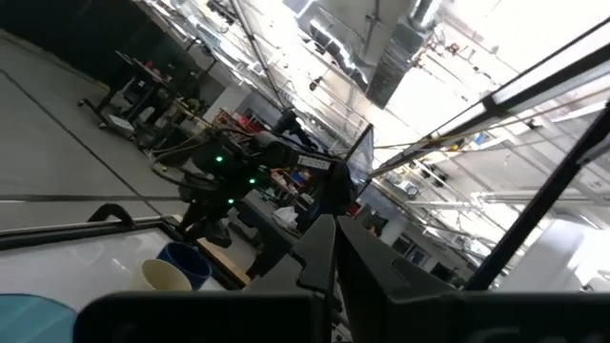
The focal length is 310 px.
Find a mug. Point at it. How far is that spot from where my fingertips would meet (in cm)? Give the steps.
Where the fingertips would meet: at (336, 228), depth ≈ 11.0 cm
Mug: at (157, 276), depth ≈ 42.7 cm
Forward = object depth − fingertip depth = 42.7 − 11.0 = 31.7 cm
Right of the fingertips ≈ -21.9 cm
Down from the fingertips ≈ 12.3 cm
Distance = √(forward² + right² + down²) = √(31.7² + (-21.9)² + 12.3²) = 40.4 cm
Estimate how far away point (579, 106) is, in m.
2.665
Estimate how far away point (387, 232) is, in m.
4.835
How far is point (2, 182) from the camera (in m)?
1.978
